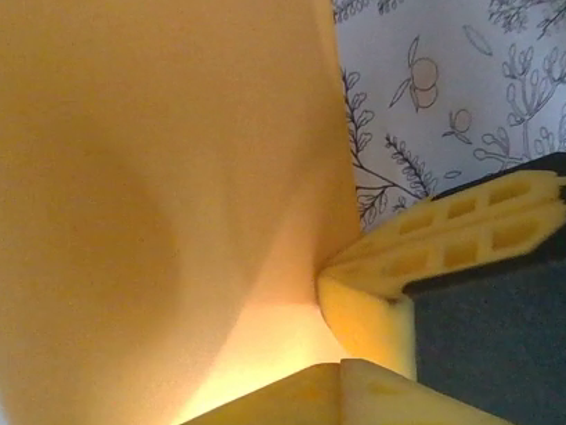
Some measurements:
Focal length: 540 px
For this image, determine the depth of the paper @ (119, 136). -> It's roughly 11.1 centimeters from the lens.
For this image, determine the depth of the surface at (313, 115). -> It's roughly 13.0 centimeters from the lens.
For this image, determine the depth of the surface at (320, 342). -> It's roughly 14.7 centimeters from the lens.
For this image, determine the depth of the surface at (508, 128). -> It's roughly 16.2 centimeters from the lens.
